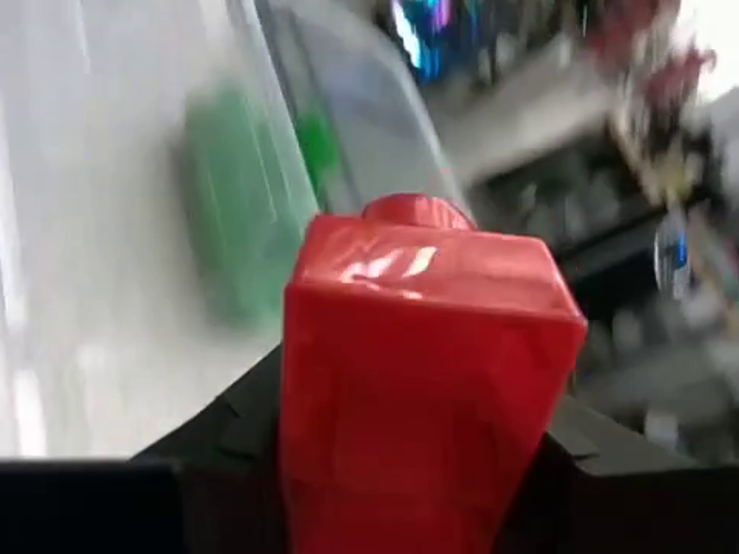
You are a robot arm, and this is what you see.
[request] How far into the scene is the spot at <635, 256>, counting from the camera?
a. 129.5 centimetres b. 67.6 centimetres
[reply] a.
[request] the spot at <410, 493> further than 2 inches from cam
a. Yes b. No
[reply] a.
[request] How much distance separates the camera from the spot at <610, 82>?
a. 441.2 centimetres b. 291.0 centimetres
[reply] b.
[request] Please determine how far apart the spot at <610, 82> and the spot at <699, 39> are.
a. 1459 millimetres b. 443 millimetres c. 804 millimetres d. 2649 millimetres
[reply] b.
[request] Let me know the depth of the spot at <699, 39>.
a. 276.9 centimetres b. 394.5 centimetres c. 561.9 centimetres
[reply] a.
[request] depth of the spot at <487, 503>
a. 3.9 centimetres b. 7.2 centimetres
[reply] b.
